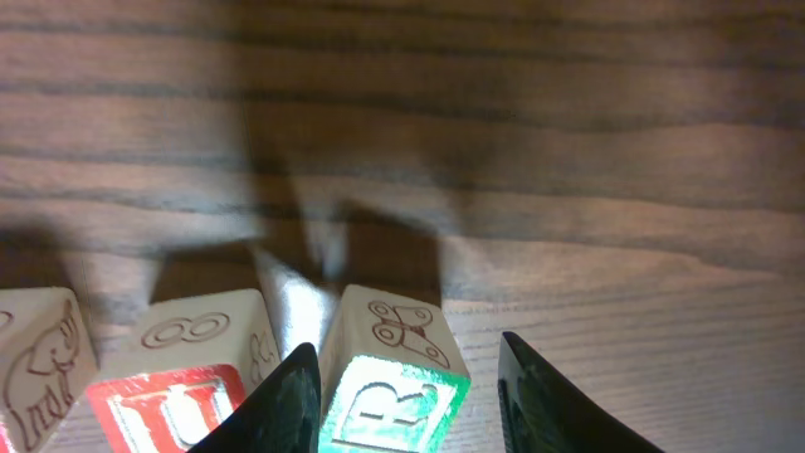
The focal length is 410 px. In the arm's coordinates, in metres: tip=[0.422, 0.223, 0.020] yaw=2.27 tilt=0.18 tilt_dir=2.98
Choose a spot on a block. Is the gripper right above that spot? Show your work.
Block: at (395, 375)
Spot straight below the gripper: (397, 374)
Offset right in the image: about -0.001 m
Offset up in the image: about 0.005 m
Image right, in the arm's axes = (cos(yaw), sin(yaw)) = (cos(2.27), sin(2.27)) = (-0.644, 0.765)
Image up, in the arm's axes = (-sin(yaw), cos(yaw)) = (-0.765, -0.644)
Move = offset right * image right + offset up * image up = -0.001 * (-0.644, 0.765) + 0.005 * (-0.765, -0.644) = (-0.003, -0.004) m
Target = tip + move = (0.422, 0.223) + (-0.003, -0.004) = (0.419, 0.219) m
Distance to move = sqrt((-0.003)^2 + (-0.004)^2) = 0.005 m
Lined up (within 0.02 m)? 0.005 < 0.02, so yes
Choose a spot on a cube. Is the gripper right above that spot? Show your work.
Cube: at (48, 369)
Spot straight below the gripper: (397, 374)
Offset right in the image: about -0.079 m
Offset up in the image: about 0.002 m
Image right, in the arm's axes = (cos(yaw), sin(yaw)) = (cos(2.27), sin(2.27)) = (-0.644, 0.765)
Image up, in the arm's axes = (-sin(yaw), cos(yaw)) = (-0.765, -0.644)
Move = offset right * image right + offset up * image up = -0.079 * (-0.644, 0.765) + 0.002 * (-0.765, -0.644) = (0.049, -0.062) m
Target = tip + move = (0.422, 0.223) + (0.049, -0.062) = (0.471, 0.161) m
Distance to move = sqrt(0.049^2 + (-0.062)^2) = 0.079 m
Lined up (within 0.02 m)? 0.079 >= 0.02, so no
